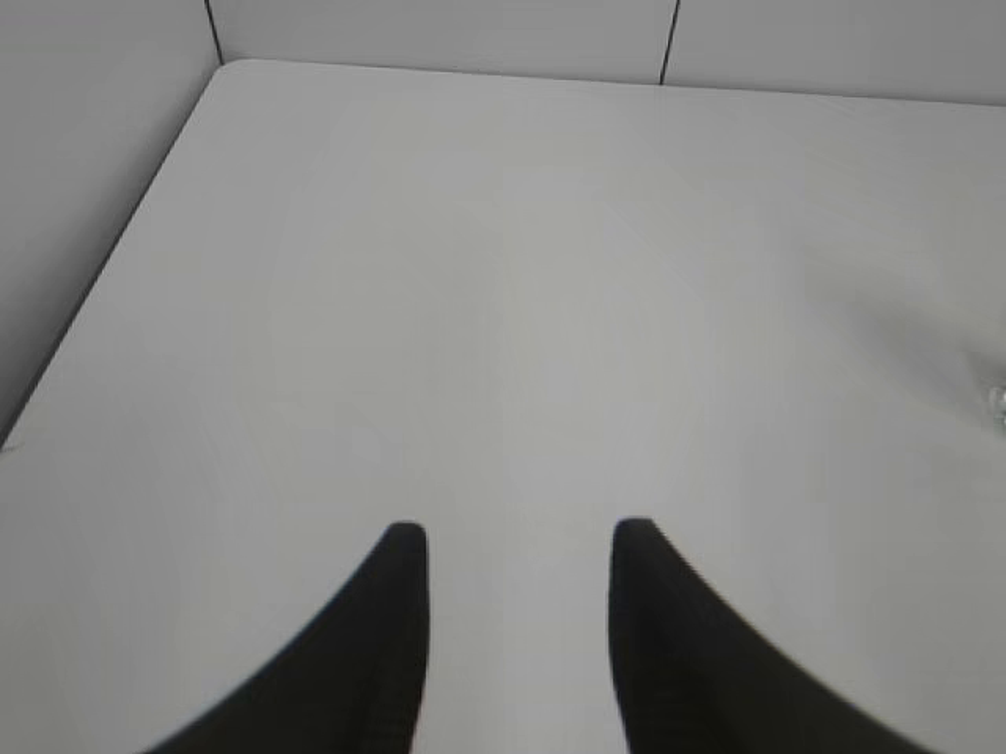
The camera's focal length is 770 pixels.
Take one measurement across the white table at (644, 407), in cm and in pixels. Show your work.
Actual size ≈ 54.7 cm
Edge pixels: (27, 407), (987, 407)
Size in the image = 987 − 27 = 960 px
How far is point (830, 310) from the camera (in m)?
0.51
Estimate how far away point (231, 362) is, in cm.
46.3
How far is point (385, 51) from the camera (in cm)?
69.4
